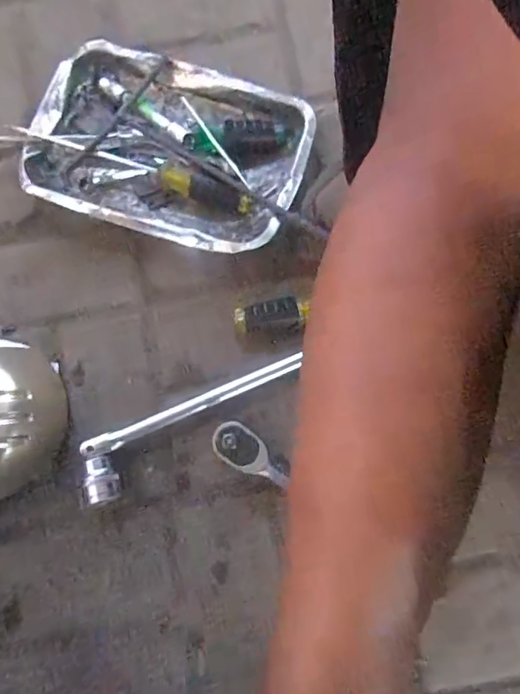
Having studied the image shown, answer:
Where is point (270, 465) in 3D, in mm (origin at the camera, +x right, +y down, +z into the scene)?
(10, 117, 488)

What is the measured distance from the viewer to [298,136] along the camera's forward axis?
56.4 cm

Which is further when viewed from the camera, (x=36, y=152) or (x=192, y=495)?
(x=36, y=152)

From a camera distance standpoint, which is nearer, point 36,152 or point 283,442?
point 283,442

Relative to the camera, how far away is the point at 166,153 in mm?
581

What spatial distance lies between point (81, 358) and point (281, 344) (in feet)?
0.712

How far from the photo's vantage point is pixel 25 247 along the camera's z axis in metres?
0.565

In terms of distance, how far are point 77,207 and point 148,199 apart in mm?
77

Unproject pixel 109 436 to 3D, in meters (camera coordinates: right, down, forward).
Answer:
(-0.151, 0.089, 0.496)

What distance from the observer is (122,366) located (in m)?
0.536

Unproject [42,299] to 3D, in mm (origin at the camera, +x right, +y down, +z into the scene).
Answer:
(-244, -54, 554)

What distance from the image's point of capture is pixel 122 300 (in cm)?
55.8

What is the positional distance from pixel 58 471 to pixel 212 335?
211mm

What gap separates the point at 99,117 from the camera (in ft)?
1.935

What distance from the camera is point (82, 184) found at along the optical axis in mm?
570

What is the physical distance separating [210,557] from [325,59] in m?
0.581

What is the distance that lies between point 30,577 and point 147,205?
1.352 ft

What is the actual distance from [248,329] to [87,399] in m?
0.183

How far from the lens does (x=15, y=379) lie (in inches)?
18.84

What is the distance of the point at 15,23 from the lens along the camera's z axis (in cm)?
61.0
